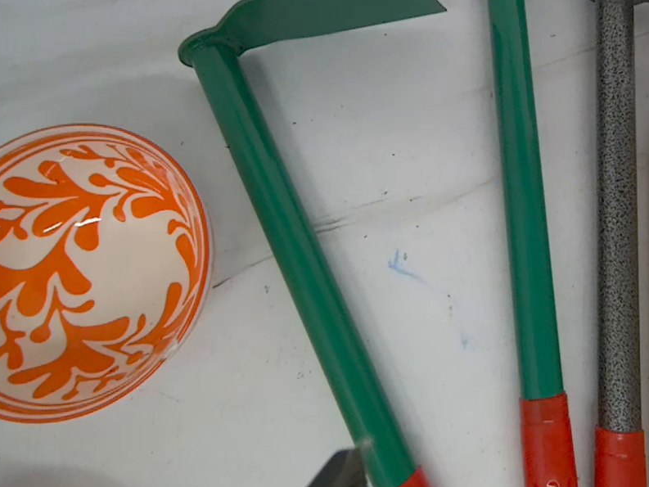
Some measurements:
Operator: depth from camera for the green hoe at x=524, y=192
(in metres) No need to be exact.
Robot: about 0.27m
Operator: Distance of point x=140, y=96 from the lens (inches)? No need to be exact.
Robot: about 13in
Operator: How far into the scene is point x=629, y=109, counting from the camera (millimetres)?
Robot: about 262mm
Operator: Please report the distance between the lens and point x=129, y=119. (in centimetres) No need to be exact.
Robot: about 34cm
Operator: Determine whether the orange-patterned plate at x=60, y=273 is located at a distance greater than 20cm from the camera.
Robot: yep
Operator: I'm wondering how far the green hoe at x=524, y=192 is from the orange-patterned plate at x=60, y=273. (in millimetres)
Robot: about 225mm
